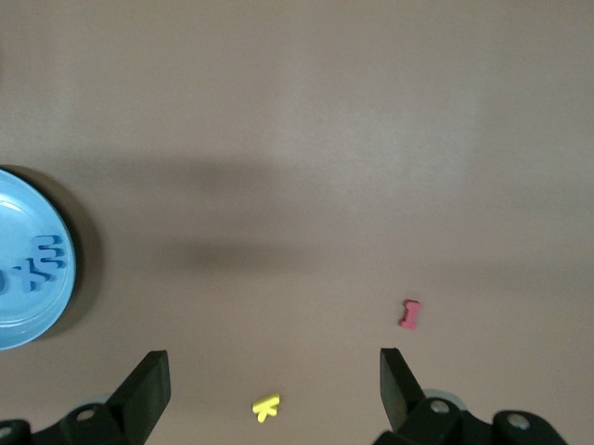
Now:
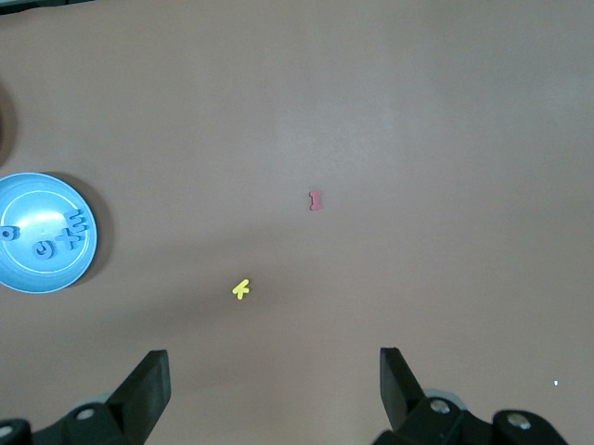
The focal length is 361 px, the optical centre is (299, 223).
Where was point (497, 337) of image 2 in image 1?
out of view
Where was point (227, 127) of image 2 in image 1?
[315, 174]
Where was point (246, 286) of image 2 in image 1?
[274, 407]
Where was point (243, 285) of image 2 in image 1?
[270, 403]
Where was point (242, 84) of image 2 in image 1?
[357, 116]
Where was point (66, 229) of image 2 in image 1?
[29, 261]
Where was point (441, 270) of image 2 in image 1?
out of view
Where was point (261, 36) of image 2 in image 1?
[408, 48]
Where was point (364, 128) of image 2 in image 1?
[515, 230]
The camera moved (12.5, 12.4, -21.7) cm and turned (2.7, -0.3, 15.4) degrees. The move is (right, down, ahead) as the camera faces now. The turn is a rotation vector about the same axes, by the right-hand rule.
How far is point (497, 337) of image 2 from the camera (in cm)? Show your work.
Same point in image 1: out of view, so can't triangulate
Depth by eye ≈ 66.0 cm
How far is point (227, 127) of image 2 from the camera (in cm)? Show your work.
Same point in image 1: (315, 174)
Lens distortion: small
With the camera's turn undone = (315, 174) rotated by (-2.7, 0.3, -15.4) degrees = (306, 188)
Disparity in x = 306 − 227 = 79 px
Pixels from centre = 306 − 299 = 7 px
Depth = (focal length × move right − pixels from centre × move ahead) / disparity = (361 × 12.5 − 7 × (-21.7)) / 79 = (4512.5 − (-151.9)) / 79 = 4664.4 / 79 = 59.0 cm
